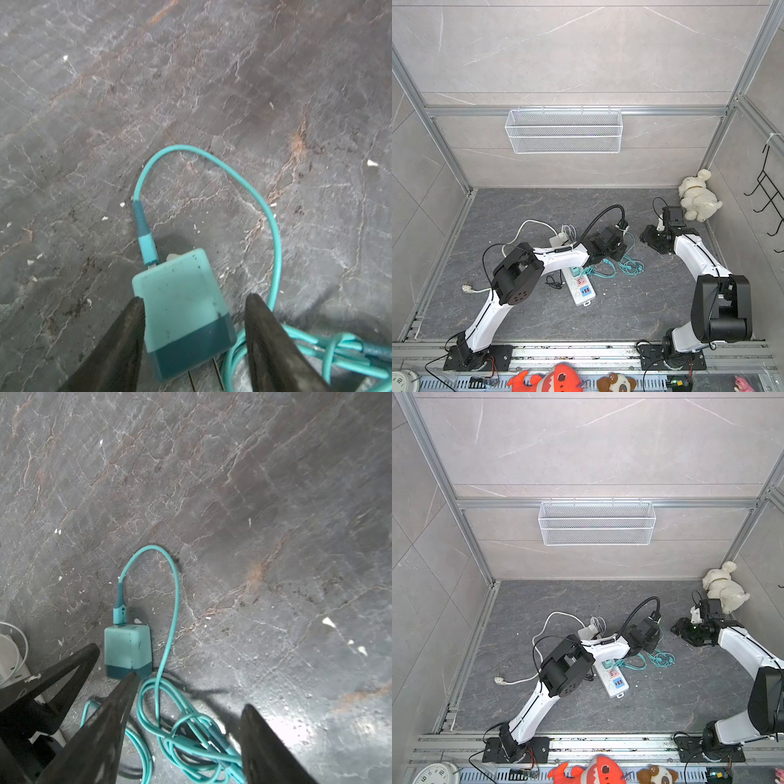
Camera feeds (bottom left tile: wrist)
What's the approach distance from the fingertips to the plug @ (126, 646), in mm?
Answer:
92
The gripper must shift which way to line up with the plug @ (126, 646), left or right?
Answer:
left
